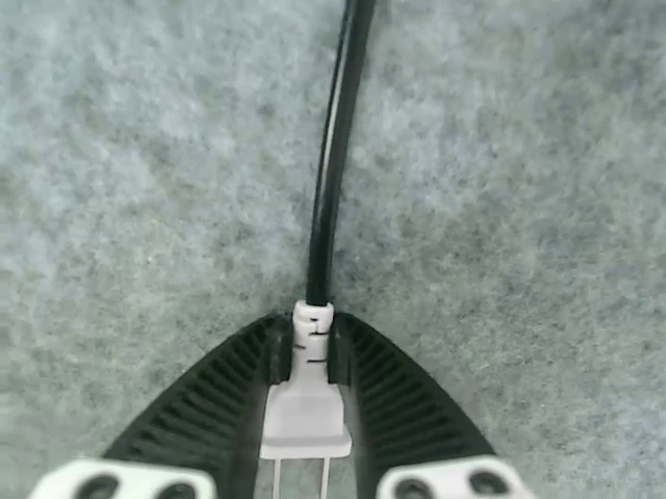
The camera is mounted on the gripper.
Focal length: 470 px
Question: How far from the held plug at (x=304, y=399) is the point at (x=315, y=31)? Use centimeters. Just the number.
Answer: 8.6

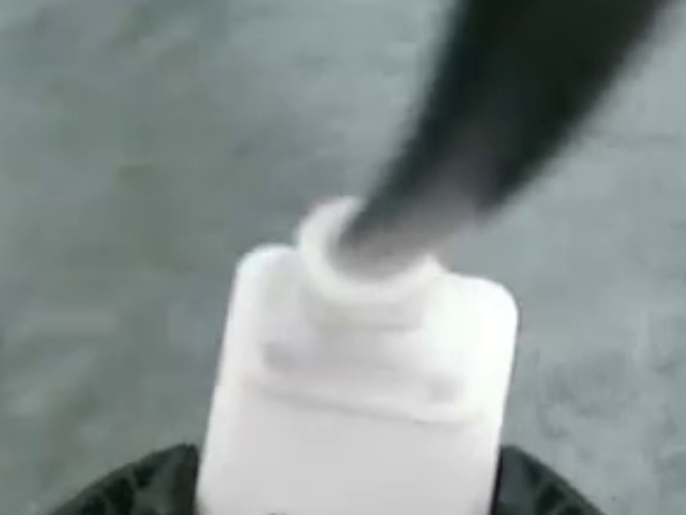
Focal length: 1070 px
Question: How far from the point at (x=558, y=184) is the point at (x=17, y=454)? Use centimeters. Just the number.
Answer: 10.7

